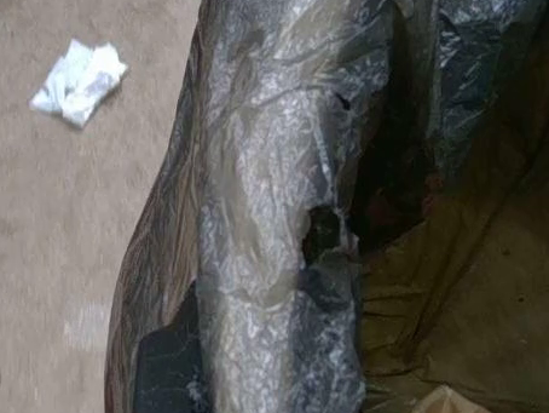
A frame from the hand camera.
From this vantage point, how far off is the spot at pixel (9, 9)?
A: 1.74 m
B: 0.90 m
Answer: B: 0.90 m
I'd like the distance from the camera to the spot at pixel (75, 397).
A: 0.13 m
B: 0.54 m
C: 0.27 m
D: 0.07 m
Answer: B: 0.54 m
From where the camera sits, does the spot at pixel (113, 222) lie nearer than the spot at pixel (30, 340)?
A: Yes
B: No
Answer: B: No
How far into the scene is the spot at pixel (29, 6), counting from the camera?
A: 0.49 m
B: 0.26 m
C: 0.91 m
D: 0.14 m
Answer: C: 0.91 m
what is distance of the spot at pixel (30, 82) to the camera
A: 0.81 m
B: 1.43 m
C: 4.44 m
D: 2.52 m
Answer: A: 0.81 m
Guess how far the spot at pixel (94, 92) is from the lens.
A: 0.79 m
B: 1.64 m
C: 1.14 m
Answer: A: 0.79 m
